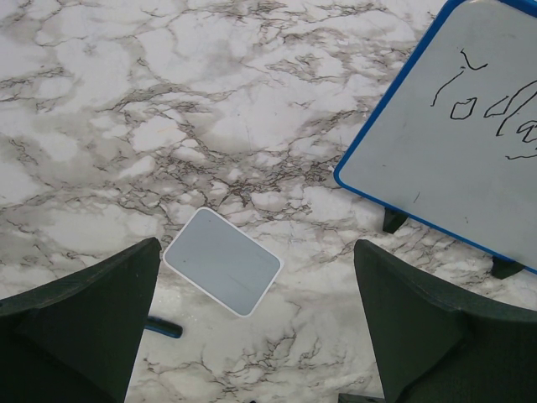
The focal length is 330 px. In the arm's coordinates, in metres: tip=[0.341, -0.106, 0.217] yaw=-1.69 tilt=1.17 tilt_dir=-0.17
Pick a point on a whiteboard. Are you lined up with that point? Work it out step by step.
Whiteboard: pixel (445, 151)
Going straight down, the gripper lands at: (240, 278)
Gap right in the image ≈ 0.168 m
Gap up in the image ≈ 0.101 m
Image right, in the arm's axes = (cos(yaw), sin(yaw)) = (cos(-1.69), sin(-1.69)) = (-0.119, -0.993)
Image up, in the arm's axes = (-sin(yaw), cos(yaw)) = (0.993, -0.119)
Move = gap right · image right + gap up · image up = 0.168 · (-0.119, -0.993) + 0.101 · (0.993, -0.119) = (0.080, -0.179) m
Target = tip + move = (0.341, -0.106) + (0.080, -0.179) = (0.421, -0.285) m
Distance to move = √(0.080² + (-0.179)²) = 0.196 m
Lined up (within 0.02 m)? 0.196 ≥ 0.02, so no
